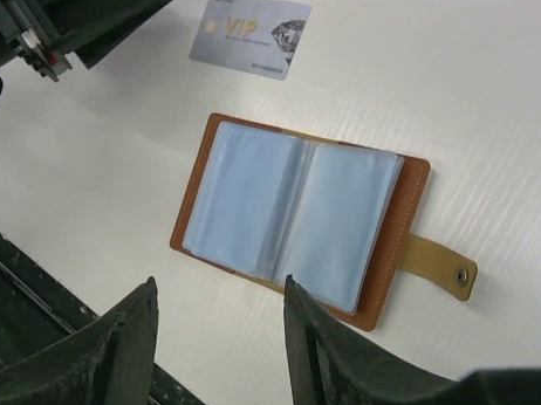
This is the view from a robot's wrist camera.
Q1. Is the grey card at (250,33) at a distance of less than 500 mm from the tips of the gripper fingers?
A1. yes

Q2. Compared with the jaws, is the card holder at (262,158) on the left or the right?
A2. right

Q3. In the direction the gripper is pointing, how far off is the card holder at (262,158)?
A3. ~0.154 m

